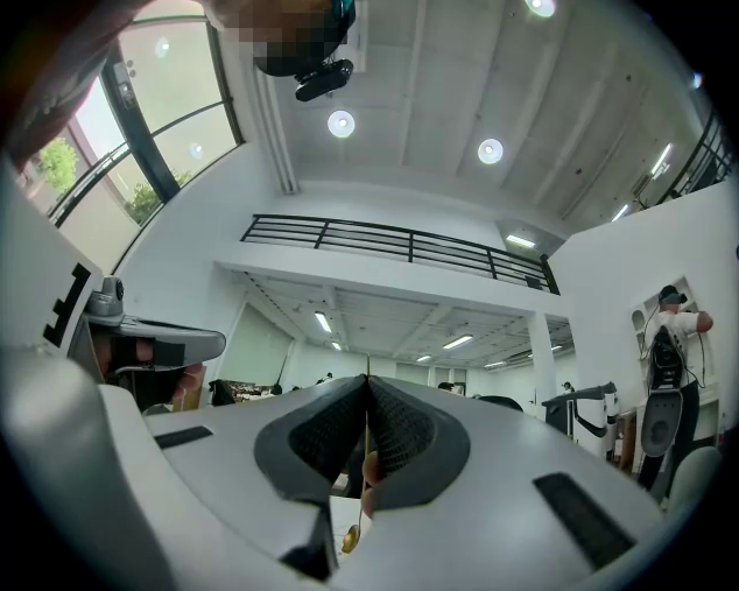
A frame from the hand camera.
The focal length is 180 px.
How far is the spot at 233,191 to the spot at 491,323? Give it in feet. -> 17.2 ft
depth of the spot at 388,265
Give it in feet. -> 7.4 ft
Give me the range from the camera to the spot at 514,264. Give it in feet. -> 8.7 ft
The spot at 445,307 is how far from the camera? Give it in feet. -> 8.4 ft
